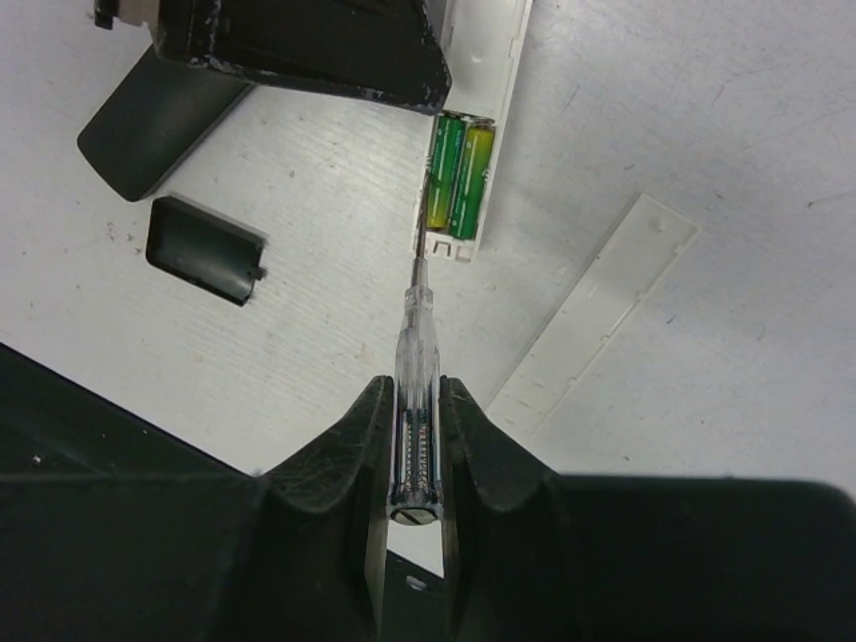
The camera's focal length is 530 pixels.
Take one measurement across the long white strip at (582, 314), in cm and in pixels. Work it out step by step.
Actual size ≈ 2.7 cm
Edge pixels: (566, 302), (612, 336)
Apparent size = √((612 - 566)² + (336 - 302)²) = 57 px
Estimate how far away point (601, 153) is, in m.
0.211
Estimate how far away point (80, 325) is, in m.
0.308
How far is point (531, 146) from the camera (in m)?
0.215
